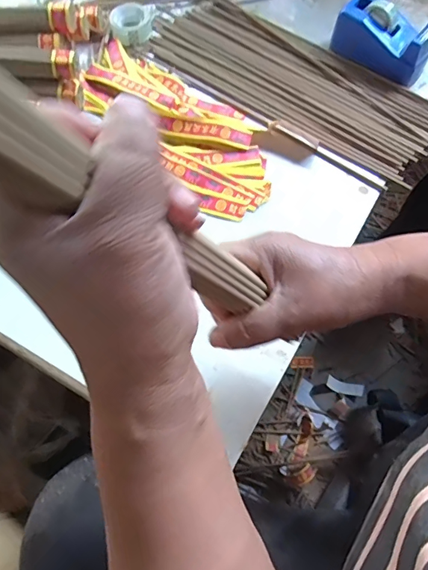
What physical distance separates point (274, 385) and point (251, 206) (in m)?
0.169

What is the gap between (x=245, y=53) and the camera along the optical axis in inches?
19.88

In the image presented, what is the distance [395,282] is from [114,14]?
45.9cm

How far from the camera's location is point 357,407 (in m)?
0.766

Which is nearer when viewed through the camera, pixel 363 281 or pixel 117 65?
pixel 363 281

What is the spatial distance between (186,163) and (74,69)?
0.500ft

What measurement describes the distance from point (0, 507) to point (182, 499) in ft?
1.479

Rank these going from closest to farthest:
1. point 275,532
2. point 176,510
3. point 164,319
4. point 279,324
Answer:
point 164,319 → point 176,510 → point 279,324 → point 275,532

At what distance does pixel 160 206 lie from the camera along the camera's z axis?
0.144 metres

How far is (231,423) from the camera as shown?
1.136 feet

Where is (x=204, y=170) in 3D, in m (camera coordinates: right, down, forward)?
(-0.009, -0.110, 0.432)

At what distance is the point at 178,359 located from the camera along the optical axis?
6.66 inches

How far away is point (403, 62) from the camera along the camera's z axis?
461 mm

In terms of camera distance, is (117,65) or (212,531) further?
(117,65)

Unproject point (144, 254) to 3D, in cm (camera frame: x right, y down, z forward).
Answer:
(-2.2, -1.0, 14.3)

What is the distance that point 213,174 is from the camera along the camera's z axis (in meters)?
0.431

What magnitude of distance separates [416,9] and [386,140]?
0.218 meters

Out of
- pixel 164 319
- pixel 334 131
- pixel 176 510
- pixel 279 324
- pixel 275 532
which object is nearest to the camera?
pixel 164 319

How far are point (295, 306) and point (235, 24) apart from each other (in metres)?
0.413

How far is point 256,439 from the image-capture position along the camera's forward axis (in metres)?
0.747

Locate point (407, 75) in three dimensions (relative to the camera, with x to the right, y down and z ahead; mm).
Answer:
(197, -213, 463)

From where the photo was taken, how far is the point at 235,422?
1.136 feet
